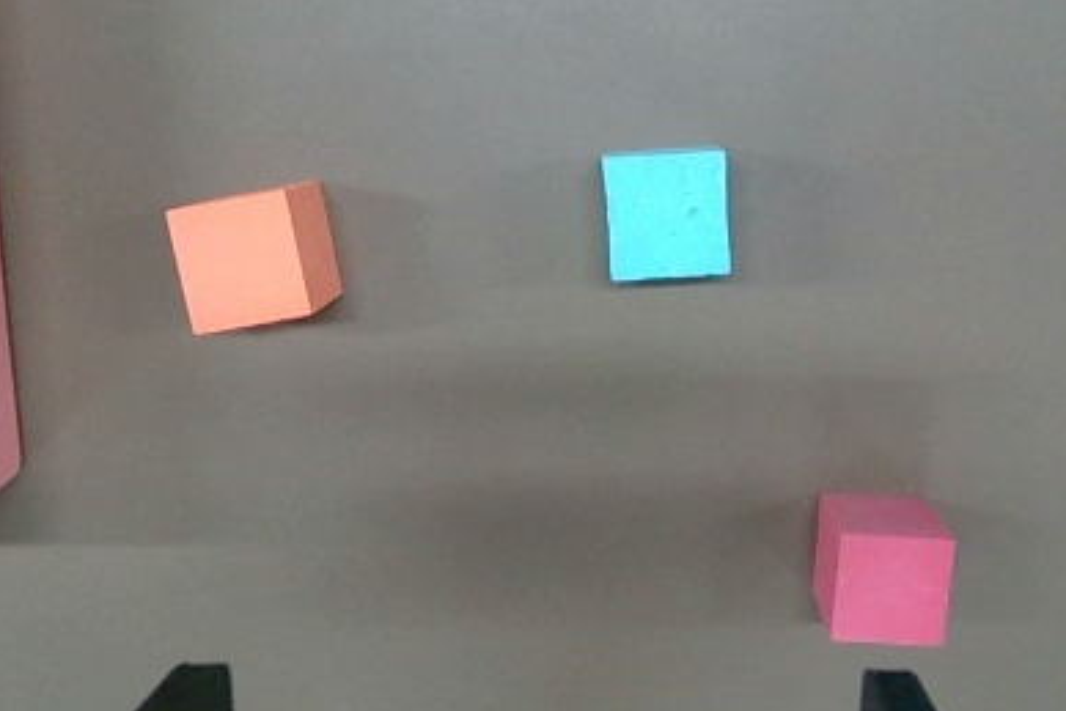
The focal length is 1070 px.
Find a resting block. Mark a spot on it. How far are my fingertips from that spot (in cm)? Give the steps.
Where the fingertips would meet: at (551, 694), depth ≈ 16.4 cm
Resting block: at (880, 580), depth ≈ 53.3 cm
Forward = object depth - fingertip depth = 53.3 - 16.4 = 36.9 cm
Right of the fingertips ≈ 14.2 cm
Down from the fingertips ≈ 8.3 cm
Distance = sqrt(forward^2 + right^2 + down^2) = sqrt(36.9^2 + 14.2^2 + 8.3^2) = 40.4 cm
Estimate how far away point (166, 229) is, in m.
0.568
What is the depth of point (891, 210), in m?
0.562
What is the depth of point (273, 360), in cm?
58.0
